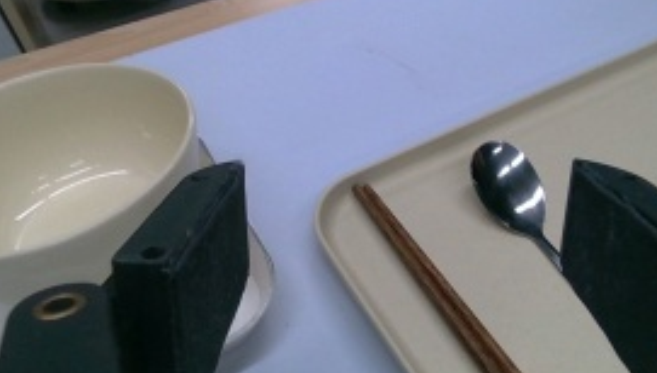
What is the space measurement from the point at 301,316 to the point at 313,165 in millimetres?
94

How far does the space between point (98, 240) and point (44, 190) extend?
0.336 ft

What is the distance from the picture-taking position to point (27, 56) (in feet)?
1.468

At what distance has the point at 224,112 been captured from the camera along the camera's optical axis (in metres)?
0.338

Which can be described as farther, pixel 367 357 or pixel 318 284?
pixel 318 284

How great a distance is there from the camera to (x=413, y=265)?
23.6 cm

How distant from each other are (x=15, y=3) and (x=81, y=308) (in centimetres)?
144.6

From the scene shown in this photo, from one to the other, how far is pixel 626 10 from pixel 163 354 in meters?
0.442

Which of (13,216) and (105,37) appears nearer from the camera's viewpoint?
(13,216)

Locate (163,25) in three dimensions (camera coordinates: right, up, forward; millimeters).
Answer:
(-146, 143, 468)

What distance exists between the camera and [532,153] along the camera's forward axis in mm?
287

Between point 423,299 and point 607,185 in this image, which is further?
point 423,299

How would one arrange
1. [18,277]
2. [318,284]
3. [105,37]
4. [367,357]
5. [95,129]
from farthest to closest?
[105,37] > [95,129] > [318,284] > [367,357] > [18,277]

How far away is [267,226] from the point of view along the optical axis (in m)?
0.269

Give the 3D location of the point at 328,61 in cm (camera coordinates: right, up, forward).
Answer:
(0.0, 8.9, 37.2)

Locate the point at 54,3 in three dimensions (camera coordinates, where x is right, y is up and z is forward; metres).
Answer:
(-0.946, 0.635, 1.834)

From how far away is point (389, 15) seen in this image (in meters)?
0.413

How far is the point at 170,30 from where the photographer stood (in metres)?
0.461

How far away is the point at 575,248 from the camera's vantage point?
9.8cm

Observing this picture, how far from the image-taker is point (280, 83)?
1.170ft

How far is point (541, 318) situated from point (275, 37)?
0.919 feet

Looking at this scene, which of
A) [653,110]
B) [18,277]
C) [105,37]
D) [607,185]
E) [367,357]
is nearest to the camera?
[607,185]

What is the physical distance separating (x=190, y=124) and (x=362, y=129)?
12.4 cm
